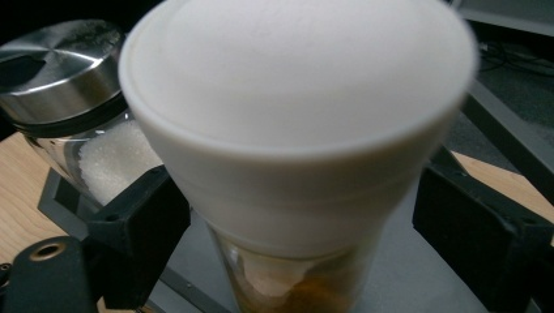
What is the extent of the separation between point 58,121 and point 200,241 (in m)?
0.100

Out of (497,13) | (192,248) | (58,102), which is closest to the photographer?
(58,102)

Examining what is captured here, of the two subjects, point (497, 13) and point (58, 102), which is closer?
point (58, 102)

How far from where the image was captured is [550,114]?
132.5 cm

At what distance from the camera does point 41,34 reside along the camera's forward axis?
0.117m

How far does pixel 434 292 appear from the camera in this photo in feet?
0.455

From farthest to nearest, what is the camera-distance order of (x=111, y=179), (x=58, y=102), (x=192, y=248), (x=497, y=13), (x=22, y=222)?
1. (x=497, y=13)
2. (x=22, y=222)
3. (x=192, y=248)
4. (x=111, y=179)
5. (x=58, y=102)

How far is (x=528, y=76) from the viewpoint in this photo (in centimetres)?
151.8

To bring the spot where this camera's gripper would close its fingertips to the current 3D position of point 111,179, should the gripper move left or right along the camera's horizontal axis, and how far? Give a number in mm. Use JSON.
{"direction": "left", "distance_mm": 86}

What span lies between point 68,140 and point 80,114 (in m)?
0.015

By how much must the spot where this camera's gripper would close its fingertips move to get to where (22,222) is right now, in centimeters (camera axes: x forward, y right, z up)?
(18.9, -28.0, -6.4)

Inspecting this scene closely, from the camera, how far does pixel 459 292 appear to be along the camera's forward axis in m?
0.139

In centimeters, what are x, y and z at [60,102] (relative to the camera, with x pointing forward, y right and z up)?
(9.9, -7.6, 1.9)

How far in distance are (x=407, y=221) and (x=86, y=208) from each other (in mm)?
194

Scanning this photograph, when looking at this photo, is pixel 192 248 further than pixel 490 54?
No

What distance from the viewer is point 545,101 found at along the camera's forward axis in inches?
54.47

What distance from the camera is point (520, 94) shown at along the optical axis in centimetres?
142.2

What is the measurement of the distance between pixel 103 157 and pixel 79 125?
19mm

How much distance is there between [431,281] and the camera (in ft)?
0.465

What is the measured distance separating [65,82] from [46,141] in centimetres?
3.2

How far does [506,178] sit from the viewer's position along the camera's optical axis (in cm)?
31.8

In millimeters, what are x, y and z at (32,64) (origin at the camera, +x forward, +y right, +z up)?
(102, -89, 33)

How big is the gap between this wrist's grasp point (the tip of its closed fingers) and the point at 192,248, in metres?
0.096

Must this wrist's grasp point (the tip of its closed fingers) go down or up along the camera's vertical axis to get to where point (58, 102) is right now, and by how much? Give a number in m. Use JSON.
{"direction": "up", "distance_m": 0.025}

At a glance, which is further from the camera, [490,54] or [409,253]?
[490,54]

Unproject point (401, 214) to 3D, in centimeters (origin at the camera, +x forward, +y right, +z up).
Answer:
(16.6, 7.3, -3.4)
